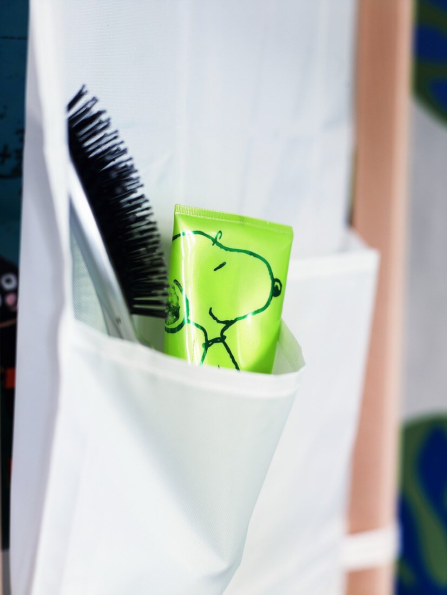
Question: Is the green tube @ (226, 289) small enough across to fit a 70 mm opening? (yes/no)
Answer: yes

Question: How much length does the brush head @ (119, 207) have? Use a full sentence.
Answer: The estimated length of the brush head @ (119, 207) is 105 mm.

Question: What's the 3D distance the green tube @ (226, 289) to the brush head @ (119, 207)? Use a full sentence.
Answer: The brush head @ (119, 207) lies at a distance from the green tube @ (226, 289) of about 60 mm.

